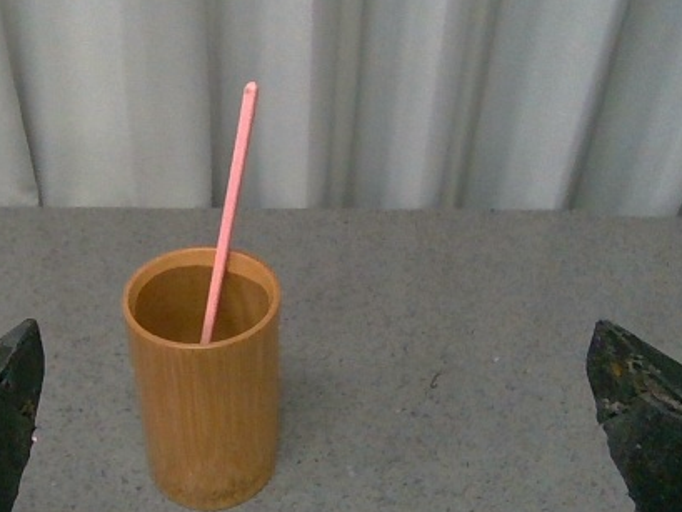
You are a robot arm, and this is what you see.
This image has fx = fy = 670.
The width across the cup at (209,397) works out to 7.5 cm.
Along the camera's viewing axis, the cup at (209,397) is 33.0 cm out.
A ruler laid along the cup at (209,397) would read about 14.8 cm.
